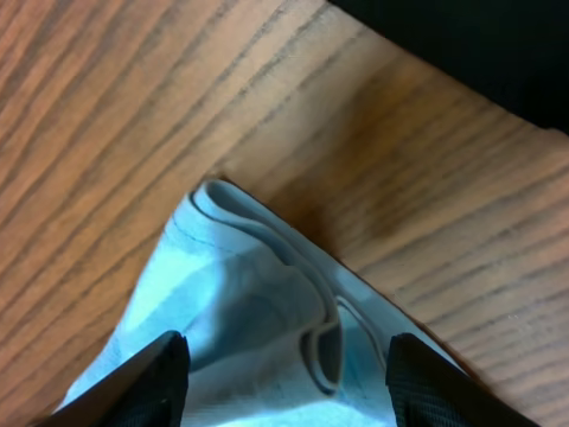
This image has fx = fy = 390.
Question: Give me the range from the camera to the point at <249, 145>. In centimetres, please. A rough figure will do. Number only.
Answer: 12

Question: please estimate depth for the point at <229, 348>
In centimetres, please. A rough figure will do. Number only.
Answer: 11

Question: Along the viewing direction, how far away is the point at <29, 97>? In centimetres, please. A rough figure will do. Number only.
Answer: 13

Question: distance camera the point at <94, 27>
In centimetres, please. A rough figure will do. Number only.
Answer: 11

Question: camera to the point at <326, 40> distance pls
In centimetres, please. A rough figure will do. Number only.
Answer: 10

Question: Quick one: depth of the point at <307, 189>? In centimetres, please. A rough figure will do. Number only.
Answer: 12

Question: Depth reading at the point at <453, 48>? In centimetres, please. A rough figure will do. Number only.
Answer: 10

